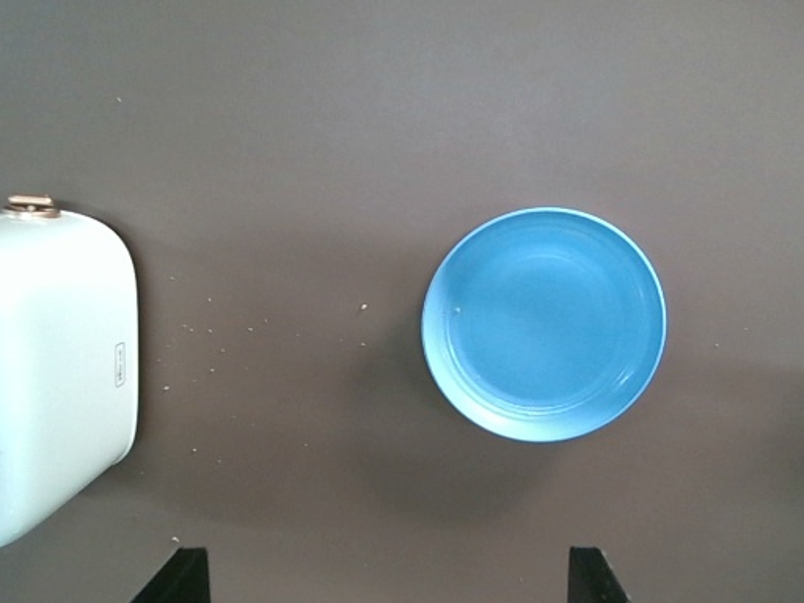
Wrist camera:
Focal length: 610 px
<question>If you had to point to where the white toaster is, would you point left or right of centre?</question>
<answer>left</answer>
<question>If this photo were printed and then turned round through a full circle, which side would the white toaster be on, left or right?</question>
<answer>left</answer>
